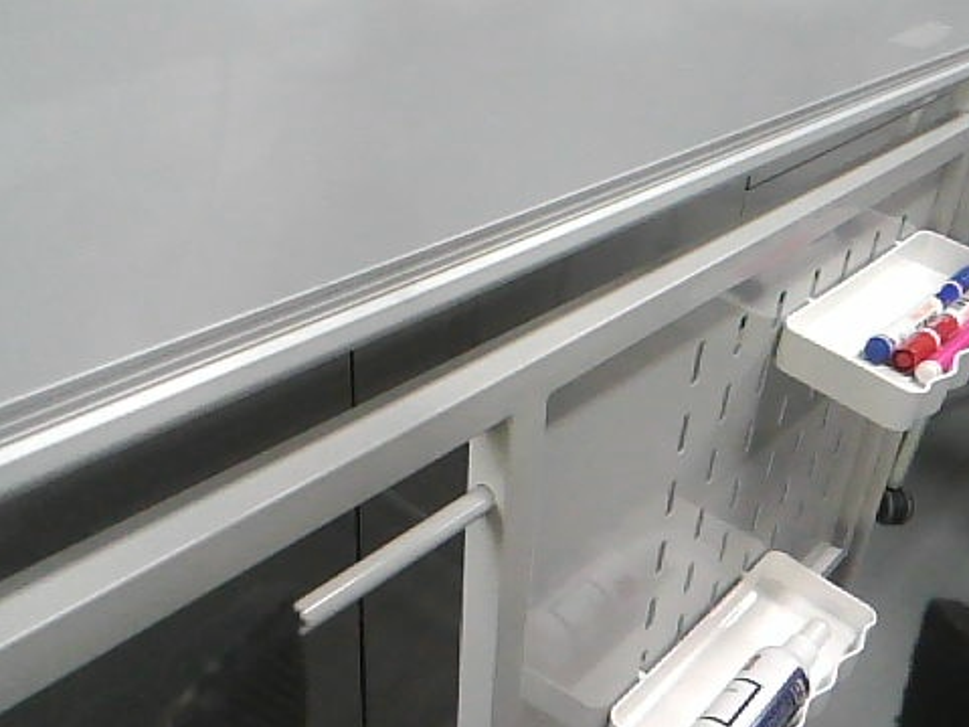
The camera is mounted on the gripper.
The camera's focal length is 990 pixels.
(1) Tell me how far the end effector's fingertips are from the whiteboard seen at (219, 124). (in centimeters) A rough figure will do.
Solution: 16 cm
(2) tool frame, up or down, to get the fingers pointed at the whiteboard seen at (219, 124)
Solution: up
